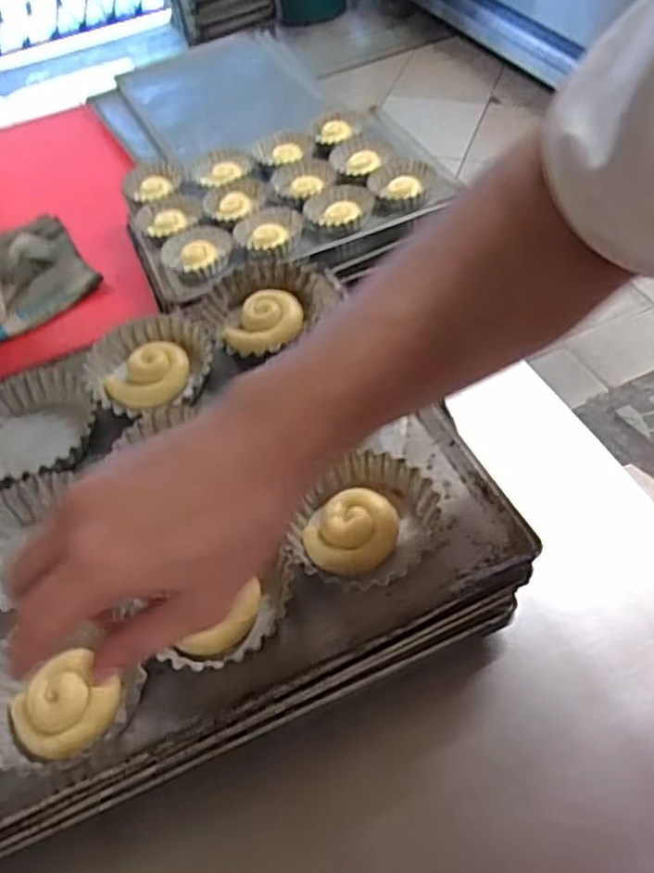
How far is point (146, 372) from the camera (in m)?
0.532
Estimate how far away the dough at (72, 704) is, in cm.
38.9
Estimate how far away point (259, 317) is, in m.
0.552
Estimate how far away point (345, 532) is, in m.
0.427
